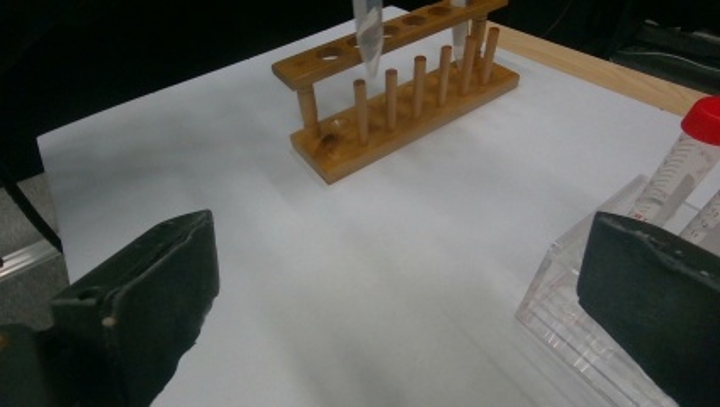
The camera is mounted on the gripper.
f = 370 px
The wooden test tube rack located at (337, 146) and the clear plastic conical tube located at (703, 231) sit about 245 millimeters from each other.
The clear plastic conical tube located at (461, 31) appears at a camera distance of 353 millimeters.
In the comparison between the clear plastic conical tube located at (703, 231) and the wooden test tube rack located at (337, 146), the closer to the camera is the clear plastic conical tube.
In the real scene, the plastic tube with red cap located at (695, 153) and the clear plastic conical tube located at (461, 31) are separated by 250 millimeters, point to point.
